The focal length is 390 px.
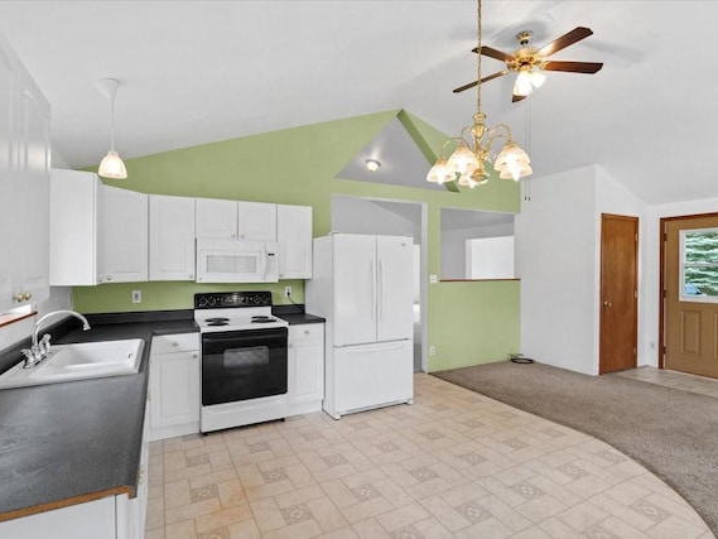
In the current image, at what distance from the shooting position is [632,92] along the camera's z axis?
3673 mm

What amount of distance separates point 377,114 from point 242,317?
2.78 meters

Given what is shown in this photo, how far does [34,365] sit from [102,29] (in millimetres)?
1695

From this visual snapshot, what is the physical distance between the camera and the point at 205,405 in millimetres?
3184

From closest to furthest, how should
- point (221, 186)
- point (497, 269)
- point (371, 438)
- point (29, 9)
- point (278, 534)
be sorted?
point (29, 9)
point (278, 534)
point (371, 438)
point (221, 186)
point (497, 269)

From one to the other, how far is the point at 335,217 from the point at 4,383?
6.80 metres

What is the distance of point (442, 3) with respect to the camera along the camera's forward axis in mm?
2499

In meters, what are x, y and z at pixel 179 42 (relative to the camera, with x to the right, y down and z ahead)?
(-0.89, -1.13, 1.94)

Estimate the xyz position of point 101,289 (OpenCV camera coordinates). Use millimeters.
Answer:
(-2265, 178, 3406)

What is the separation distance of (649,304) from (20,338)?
6868 mm

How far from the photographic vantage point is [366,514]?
2249 mm

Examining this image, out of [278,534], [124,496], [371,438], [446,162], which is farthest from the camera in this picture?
[371,438]

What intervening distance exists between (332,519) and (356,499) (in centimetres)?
23

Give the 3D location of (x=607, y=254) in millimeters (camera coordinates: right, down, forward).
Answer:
(3163, -192, 5082)

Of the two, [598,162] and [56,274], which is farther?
[598,162]

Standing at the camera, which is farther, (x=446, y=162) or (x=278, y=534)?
(x=446, y=162)

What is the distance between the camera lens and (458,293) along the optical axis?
210 inches

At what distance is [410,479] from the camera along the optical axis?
2.62 m

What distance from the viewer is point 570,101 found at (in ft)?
13.1

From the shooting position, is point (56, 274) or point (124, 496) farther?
point (56, 274)

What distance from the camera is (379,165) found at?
5.78 metres

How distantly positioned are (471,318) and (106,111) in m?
4.65

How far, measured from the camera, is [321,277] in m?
3.86
